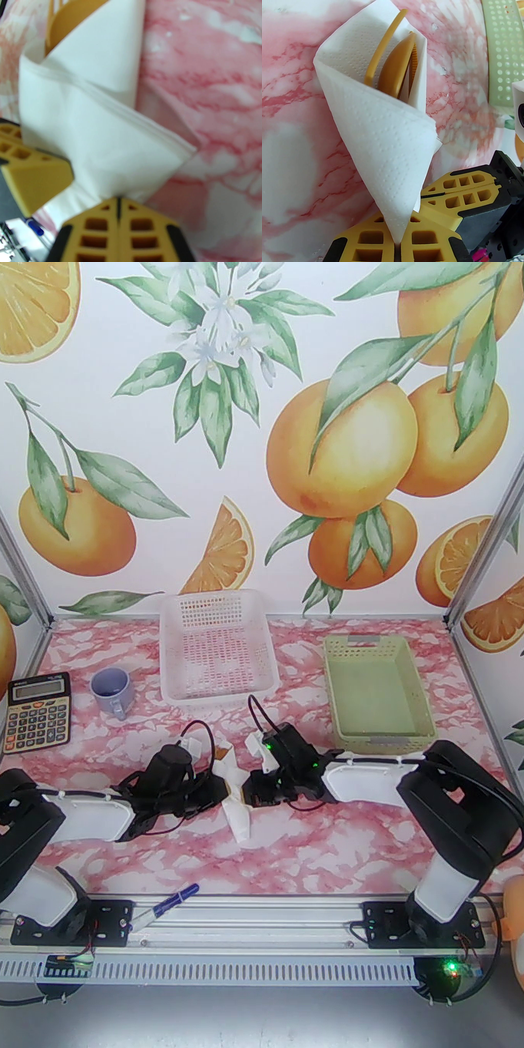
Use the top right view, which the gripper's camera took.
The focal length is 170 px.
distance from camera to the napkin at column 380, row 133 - 0.05 meters
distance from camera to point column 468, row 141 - 0.20 meters
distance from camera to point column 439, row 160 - 0.15 meters
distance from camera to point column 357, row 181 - 0.08 meters
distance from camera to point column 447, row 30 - 0.13 meters
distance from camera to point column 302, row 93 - 0.06 meters
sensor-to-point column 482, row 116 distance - 0.25 meters
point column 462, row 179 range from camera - 0.12 meters
